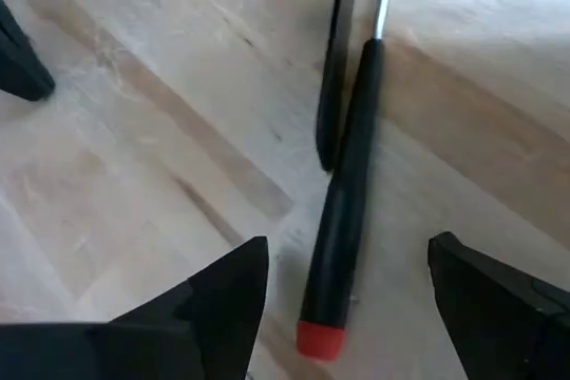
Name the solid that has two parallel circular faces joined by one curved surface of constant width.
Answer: a cylinder
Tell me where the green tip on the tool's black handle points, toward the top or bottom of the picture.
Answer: The tip of the handle is red, not green, and it points toward the bottom of the picture.
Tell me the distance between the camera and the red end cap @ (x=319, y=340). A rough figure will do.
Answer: That's 10 cm.
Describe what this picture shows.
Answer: A slim black-handled tool with a metal shaft lies on a light wooden surface beside another dark, slender object, with black gripper jaws in the foreground.
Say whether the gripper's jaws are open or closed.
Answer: open
